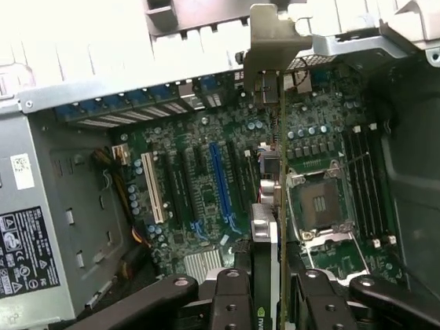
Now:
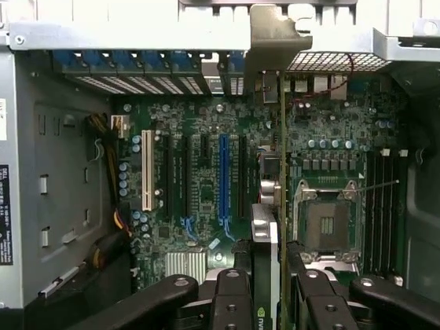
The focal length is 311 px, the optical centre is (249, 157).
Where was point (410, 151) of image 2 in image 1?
[378, 123]
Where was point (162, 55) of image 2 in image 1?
[144, 90]
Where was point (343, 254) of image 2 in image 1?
[339, 225]
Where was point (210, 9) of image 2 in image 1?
[178, 35]
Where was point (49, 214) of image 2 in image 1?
[79, 240]
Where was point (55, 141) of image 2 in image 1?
[71, 179]
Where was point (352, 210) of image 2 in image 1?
[339, 185]
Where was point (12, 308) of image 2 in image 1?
[67, 320]
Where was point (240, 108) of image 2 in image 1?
[222, 116]
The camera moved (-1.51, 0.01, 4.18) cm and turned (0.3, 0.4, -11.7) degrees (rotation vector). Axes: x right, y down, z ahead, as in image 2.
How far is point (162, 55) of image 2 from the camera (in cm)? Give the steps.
In image 1: (144, 90)
Lens distortion: small
Without the rotation = (144, 90) rotated by (-0.3, -0.4, 11.7) degrees = (157, 71)
Parallax in y = 71 - 55 = 16 px
Pixels from centre = 71 - 157 = -86 px
Depth = (focal length × move down - pixels from centre × move ahead) / parallax = (311 × 0.01 - (-86) × 4.18) / 16 = (3.11 - (-359.48)) / 16 = 362.59 / 16 = 22.7 cm
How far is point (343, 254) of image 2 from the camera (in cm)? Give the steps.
In image 1: (339, 225)
Lens distortion: small
Without the rotation = (339, 225) rotated by (-0.3, -0.4, 11.7) degrees = (321, 243)
Parallax in x = 321 - 343 = -22 px
Pixels from centre = 321 - 249 = 72 px
Depth = (focal length × move right - pixels from centre × move ahead) / parallax = (311 × (-1.51) - 72 × 4.18) / (-22) = (-469.61 - 300.96) / (-22) = -770.57 / (-22) = 35.0 cm
